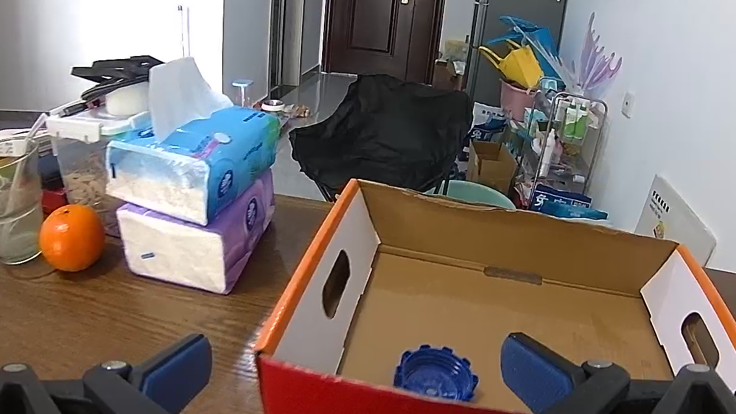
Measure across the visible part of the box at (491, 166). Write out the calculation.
Real size ≈ 22.9 cm
Edge pixels: (468, 162), (515, 171)
Size in pixels = √((515 − 468)² + (171 − 162)²) = 48 px
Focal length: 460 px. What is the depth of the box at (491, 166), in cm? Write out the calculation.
Depth = focal length × real size / size in pixels = 460 × 22.9 / 48 = 219.5 cm
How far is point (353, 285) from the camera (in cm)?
35.3
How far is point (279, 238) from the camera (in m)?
0.442
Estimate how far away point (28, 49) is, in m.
2.562
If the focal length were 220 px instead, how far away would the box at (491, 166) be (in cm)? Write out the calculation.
Depth = focal length × real size / size in pixels = 220 × 22.9 / 48 = 105.0 cm
